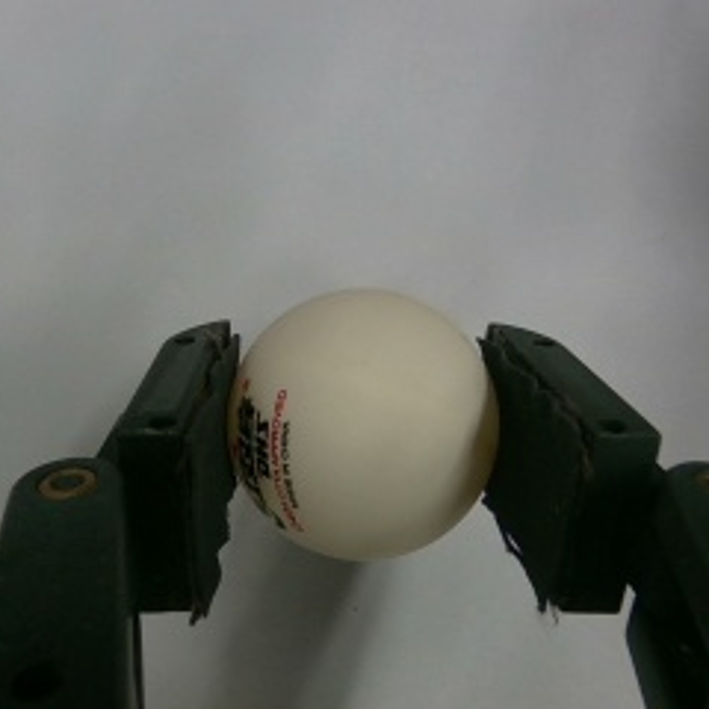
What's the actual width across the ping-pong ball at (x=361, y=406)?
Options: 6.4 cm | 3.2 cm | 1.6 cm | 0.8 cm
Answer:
3.2 cm
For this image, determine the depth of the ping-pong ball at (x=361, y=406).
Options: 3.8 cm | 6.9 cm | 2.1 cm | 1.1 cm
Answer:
6.9 cm
